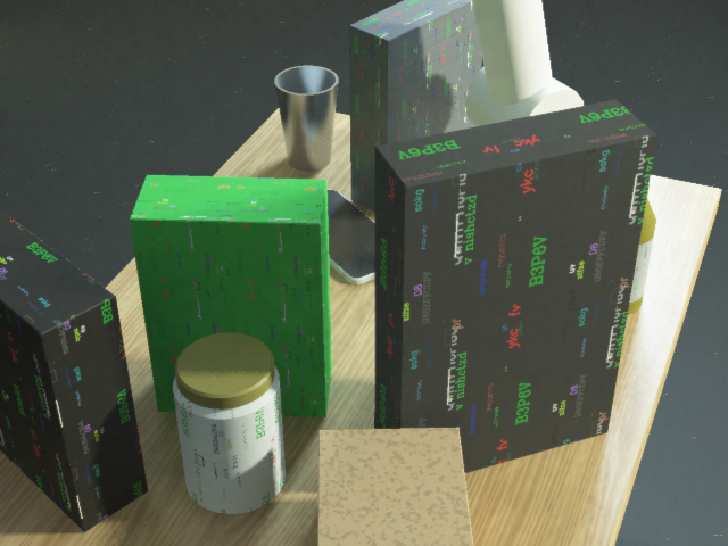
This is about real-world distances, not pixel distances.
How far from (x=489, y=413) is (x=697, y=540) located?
92.8 centimetres

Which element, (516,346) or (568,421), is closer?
(516,346)

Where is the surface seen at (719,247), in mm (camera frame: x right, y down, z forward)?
(706, -51, 2334)

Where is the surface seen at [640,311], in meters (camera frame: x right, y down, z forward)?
(0.271, 0.037, 1.150)

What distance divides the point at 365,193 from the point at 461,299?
0.444m

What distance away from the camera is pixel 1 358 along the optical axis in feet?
2.925

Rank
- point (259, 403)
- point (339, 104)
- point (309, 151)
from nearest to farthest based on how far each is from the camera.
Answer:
point (259, 403) < point (309, 151) < point (339, 104)

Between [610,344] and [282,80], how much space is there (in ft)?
1.826

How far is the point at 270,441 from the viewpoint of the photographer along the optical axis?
911 mm

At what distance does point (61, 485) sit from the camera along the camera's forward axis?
91.7 cm

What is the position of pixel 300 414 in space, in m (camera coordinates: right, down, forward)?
(-0.055, 0.124, 1.030)

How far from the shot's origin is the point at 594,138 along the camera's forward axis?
2.736 ft

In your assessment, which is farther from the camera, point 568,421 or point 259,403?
point 568,421

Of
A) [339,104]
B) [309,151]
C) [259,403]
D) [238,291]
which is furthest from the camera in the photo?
[339,104]

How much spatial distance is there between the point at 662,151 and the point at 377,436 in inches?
74.51

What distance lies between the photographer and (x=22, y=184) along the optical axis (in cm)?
253.1

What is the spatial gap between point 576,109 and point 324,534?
35.7 centimetres

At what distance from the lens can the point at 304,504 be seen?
95.1 cm

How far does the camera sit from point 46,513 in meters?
0.944

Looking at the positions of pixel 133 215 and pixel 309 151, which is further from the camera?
pixel 309 151

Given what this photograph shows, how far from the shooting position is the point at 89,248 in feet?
7.679

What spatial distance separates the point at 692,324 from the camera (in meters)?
2.140

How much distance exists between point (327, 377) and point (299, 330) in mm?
71
